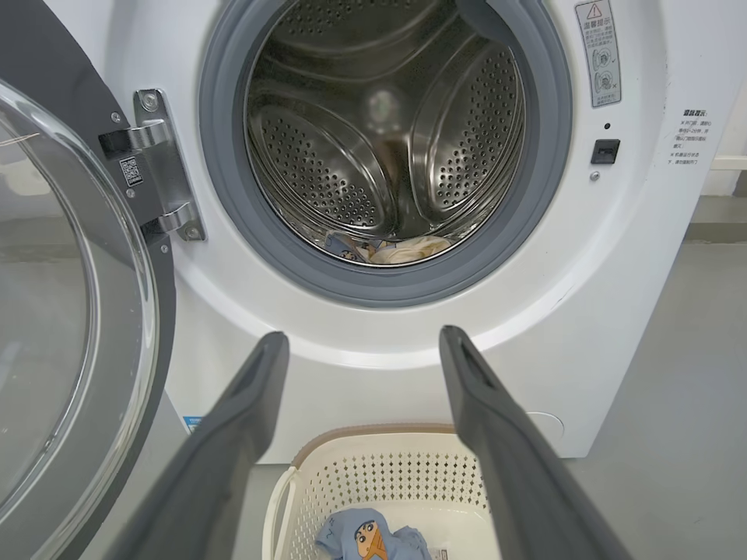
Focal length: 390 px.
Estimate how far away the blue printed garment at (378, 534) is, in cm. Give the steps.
True size: about 12.0 cm
Opposite edges: (318, 534), (419, 534)
Size in the image = 419 - 318 = 101 px
Depth = focal length * true size / size in the image = 390 * 12.0 / 101 = 46.3 cm
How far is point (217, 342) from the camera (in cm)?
41.8
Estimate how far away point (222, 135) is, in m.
0.326
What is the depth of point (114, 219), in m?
0.211
